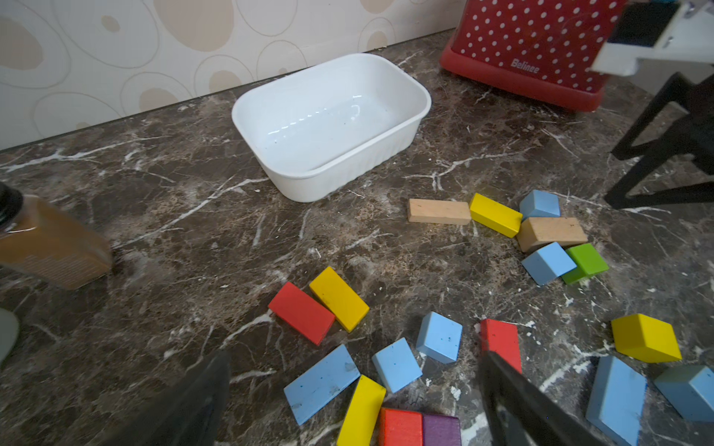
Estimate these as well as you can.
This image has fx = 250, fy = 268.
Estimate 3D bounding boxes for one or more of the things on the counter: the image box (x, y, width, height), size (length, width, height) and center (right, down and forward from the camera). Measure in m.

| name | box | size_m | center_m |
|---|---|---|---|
| blue wooden block | [416, 311, 47, 52] | [0.033, 0.032, 0.030] | [0.074, 0.102, 0.235] |
| blue wooden block | [522, 242, 55, 43] | [0.031, 0.031, 0.031] | [0.209, 0.044, 0.279] |
| green wooden block | [562, 243, 47, 41] | [0.032, 0.031, 0.030] | [0.246, 0.045, 0.282] |
| natural wood block | [516, 217, 72, 36] | [0.067, 0.031, 0.030] | [0.225, 0.017, 0.298] |
| yellow wooden block | [469, 193, 54, 45] | [0.061, 0.031, 0.015] | [0.171, -0.008, 0.318] |

